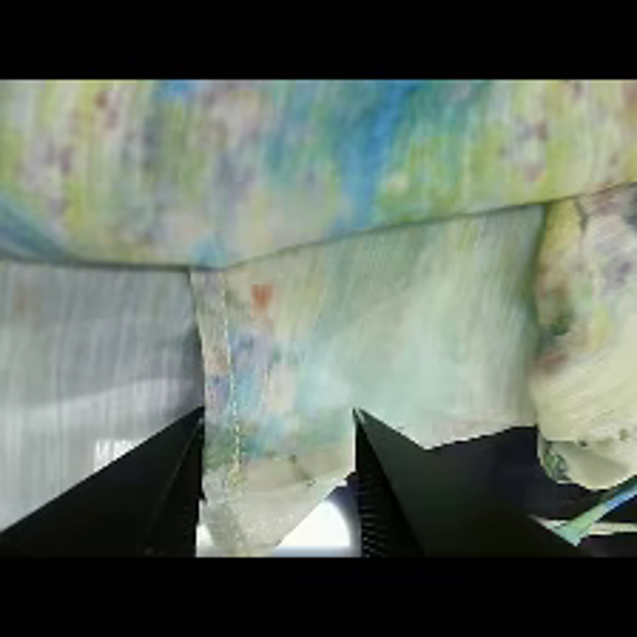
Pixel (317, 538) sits 18 centimeters from the camera.
